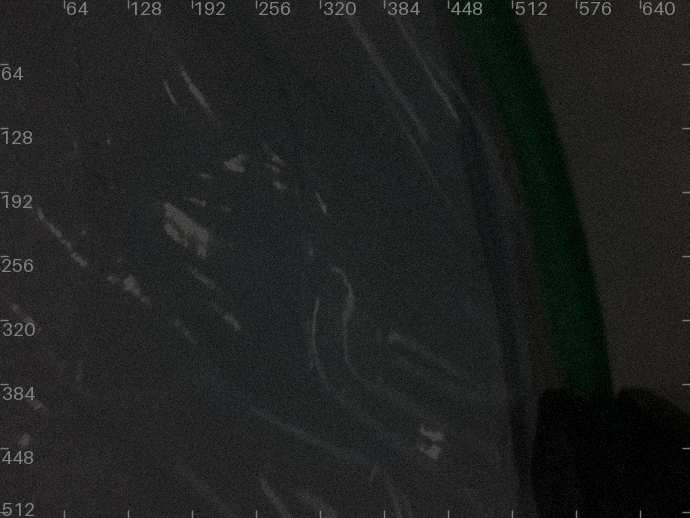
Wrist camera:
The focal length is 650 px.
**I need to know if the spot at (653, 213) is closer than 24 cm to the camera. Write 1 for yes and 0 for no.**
1

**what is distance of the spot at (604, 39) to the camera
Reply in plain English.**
Around 16.9 cm.

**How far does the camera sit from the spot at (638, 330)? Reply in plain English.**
14.9 cm or so.

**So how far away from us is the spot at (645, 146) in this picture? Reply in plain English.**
Its depth is about 15.9 cm.

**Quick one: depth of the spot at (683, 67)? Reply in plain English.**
16.2 cm from the camera.

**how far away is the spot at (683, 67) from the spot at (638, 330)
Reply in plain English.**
I get 6.7 cm.

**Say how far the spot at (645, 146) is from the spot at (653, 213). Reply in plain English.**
About 1.7 cm, straight-line.

